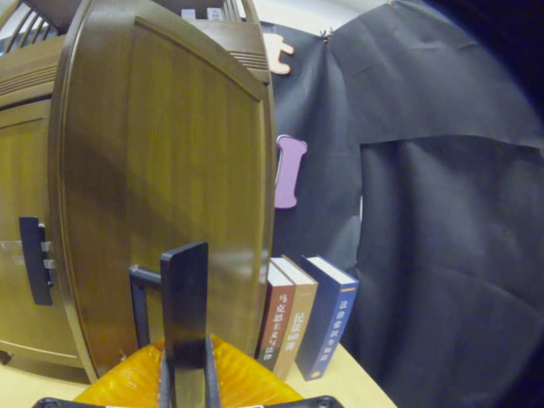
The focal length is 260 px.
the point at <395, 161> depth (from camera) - 92.1 cm
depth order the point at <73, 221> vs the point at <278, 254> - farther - the point at <278, 254>
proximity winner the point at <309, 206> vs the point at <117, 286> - the point at <117, 286>
